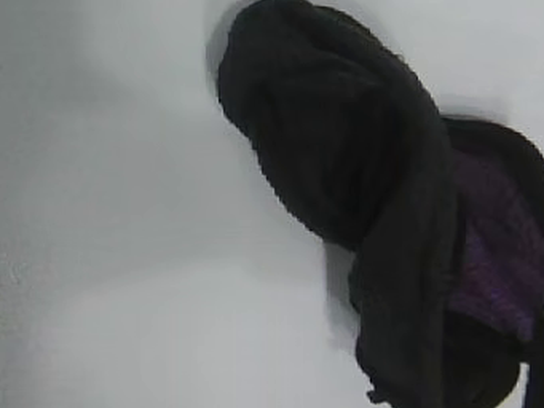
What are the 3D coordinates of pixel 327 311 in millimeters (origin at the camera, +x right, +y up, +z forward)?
(16, -31, 241)

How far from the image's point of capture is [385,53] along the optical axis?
0.22 m

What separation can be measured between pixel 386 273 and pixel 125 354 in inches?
3.52

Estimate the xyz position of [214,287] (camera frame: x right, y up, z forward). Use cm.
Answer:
(-1.7, -2.5, 24.5)

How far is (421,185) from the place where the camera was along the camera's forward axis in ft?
0.66

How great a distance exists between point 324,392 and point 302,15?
10.8cm

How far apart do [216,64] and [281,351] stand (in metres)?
0.09

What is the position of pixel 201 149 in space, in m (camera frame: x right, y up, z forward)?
(-0.021, 0.017, 0.245)

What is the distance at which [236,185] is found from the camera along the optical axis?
0.800 ft

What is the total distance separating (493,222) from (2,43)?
0.16 m

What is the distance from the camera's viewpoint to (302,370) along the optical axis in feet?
0.79

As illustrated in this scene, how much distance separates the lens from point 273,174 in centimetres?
22.3

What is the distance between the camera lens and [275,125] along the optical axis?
0.21 metres

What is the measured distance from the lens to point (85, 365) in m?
0.25

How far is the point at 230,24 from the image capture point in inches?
9.58

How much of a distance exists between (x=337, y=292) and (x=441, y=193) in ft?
0.17

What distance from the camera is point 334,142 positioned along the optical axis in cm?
20.8

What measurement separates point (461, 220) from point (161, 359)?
0.10m
